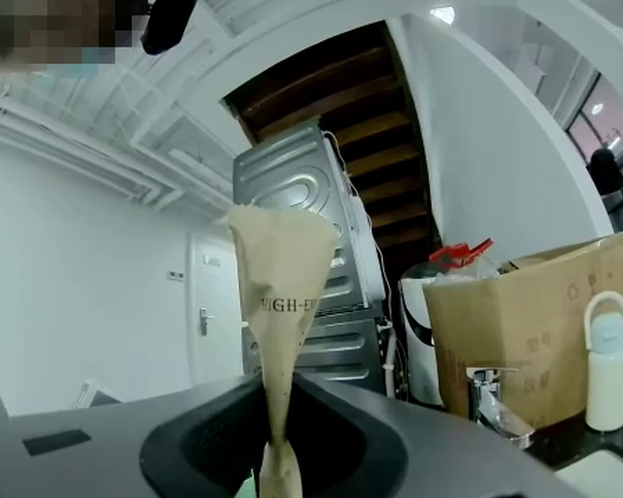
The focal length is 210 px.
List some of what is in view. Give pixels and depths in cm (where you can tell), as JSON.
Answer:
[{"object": "cardboard box", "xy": [532, 311]}, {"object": "tap", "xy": [494, 405]}, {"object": "brown paper packet", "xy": [278, 275], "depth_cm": 7.9}, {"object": "white bottle", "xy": [605, 372]}]

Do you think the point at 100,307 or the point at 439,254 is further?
the point at 100,307

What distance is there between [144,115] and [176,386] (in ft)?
8.400

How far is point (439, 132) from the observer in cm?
143.2

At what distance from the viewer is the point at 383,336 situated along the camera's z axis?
0.615 meters

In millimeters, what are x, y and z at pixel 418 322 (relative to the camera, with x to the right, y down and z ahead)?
(636, 418, 1139)

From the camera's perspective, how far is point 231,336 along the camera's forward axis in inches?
96.41

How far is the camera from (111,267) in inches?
53.36

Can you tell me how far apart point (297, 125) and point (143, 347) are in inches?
84.31

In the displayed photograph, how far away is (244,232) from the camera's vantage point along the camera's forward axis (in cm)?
8.4

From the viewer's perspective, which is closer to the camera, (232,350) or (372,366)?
(372,366)

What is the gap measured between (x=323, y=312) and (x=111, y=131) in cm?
225.8

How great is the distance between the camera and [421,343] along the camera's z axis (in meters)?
1.079

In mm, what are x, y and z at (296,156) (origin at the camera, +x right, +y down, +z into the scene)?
(-58, -393, 851)

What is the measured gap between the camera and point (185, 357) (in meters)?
1.794

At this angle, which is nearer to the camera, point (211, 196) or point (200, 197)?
point (211, 196)

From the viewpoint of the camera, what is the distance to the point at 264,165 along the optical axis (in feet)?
2.948

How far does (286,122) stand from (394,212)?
1.275 m
